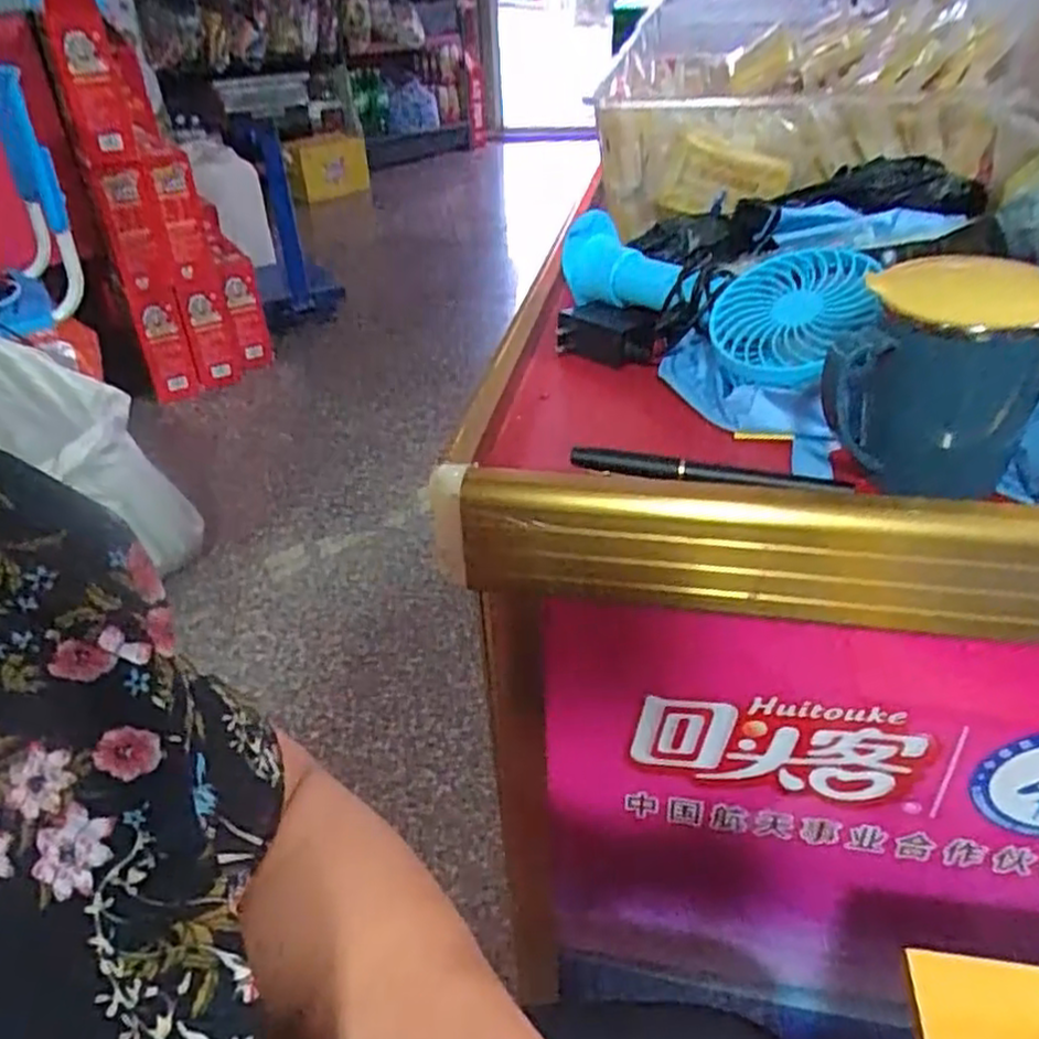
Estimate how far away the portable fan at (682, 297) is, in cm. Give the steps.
Edge pixels: (561, 266), (871, 315)
Physical size ≈ 20.7 cm
Apparent size = √((871 - 561)² + (315 - 266)²) = 314 px
Focal length ≈ 810 px
Distance = focal length × physical size / apparent size = 810 × 20.7 / 314 = 53.4 cm
